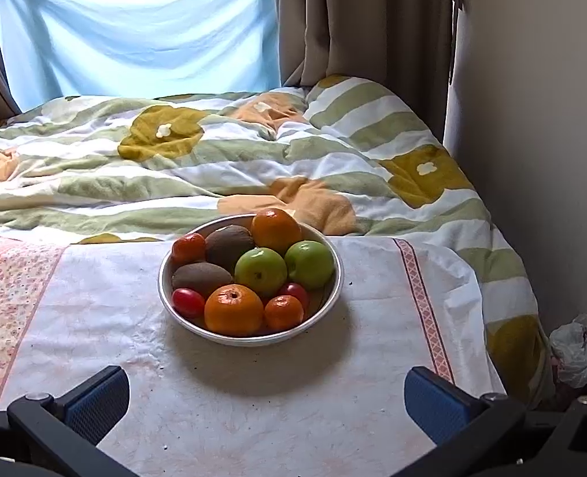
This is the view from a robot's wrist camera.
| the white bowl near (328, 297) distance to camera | 45cm |
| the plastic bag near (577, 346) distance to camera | 73cm |
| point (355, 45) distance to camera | 129cm |
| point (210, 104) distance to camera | 135cm |
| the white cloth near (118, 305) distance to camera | 46cm |
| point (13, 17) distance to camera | 133cm |
